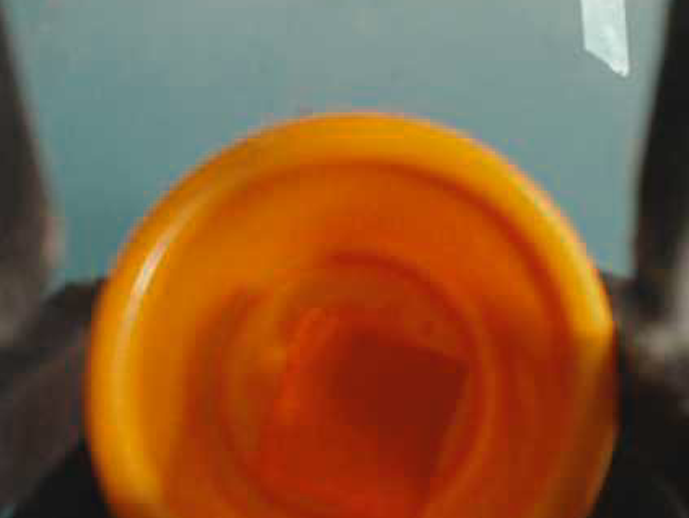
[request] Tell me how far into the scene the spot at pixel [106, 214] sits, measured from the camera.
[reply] Close to 11 inches.
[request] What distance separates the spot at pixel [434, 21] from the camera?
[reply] It's about 11 inches away.
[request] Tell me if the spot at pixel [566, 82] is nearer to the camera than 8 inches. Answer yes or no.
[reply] No
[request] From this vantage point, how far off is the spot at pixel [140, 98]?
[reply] 11 inches.
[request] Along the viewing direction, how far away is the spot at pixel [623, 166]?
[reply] Maybe 10 inches.
